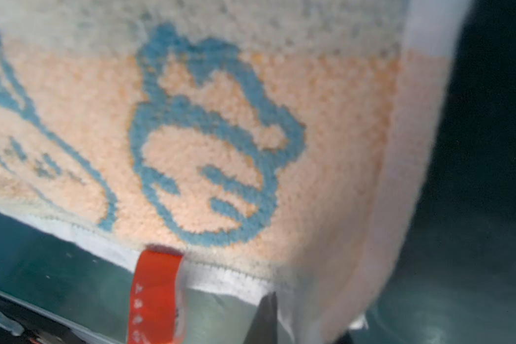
Is the towel seen at x=138, y=47 more than 4 centimetres from the gripper's fingertips in a straight line? Yes or no?
Answer: yes
Sideways direction to move the gripper away from the orange tag?
Answer: right
camera-relative depth of the towel seen at x=138, y=47 versus the orange tag: farther or closer?
Answer: closer
